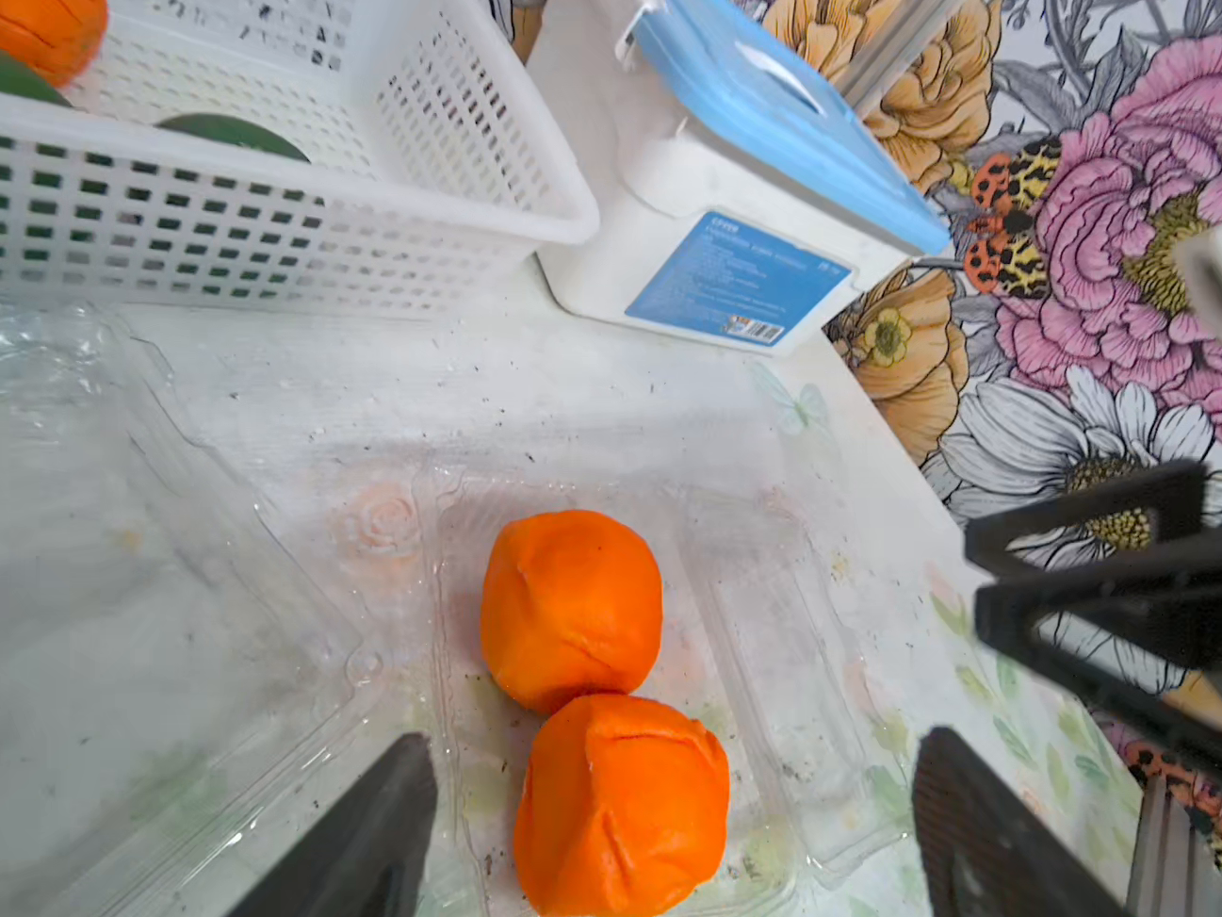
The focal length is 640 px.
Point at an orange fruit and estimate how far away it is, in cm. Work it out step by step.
Position in the image: (624, 800)
Edge pixels: (521, 803), (727, 813)
Span in pixels = √((727 − 521)² + (813 − 803)²) = 206 px
Physical span ≈ 7.2 cm
Distance = focal length × physical span ÷ span in pixels = 640 × 7.2 ÷ 206 = 22.4 cm
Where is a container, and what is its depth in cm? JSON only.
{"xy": [762, 211], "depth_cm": 41.9}
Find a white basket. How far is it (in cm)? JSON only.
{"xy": [298, 19], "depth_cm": 39.5}
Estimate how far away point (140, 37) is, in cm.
34.6
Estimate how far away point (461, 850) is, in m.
0.220
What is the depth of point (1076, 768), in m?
0.520
